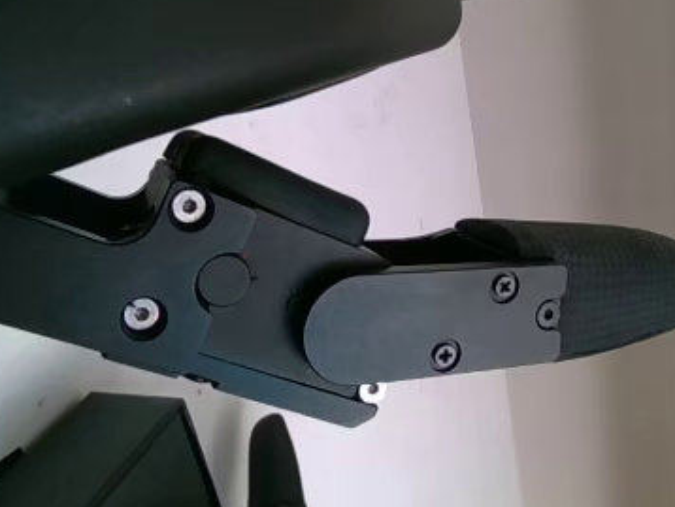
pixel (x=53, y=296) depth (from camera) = 78 millimetres.
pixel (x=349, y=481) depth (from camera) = 416 millimetres.
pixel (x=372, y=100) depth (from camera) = 432 millimetres.
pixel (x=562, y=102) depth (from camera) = 568 millimetres.
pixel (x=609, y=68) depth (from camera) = 545 millimetres.
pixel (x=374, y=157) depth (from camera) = 434 millimetres.
